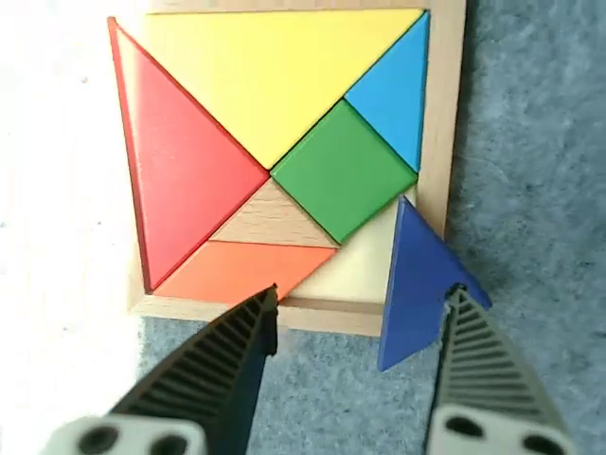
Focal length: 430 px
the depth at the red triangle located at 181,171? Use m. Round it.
I'd estimate 0.15 m.

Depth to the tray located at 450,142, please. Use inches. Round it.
Depth: 5 in.

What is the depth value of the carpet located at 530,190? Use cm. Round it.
Somewhere near 14 cm.

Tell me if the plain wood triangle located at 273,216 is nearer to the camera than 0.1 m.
Nope

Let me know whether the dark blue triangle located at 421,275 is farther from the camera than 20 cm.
Nope

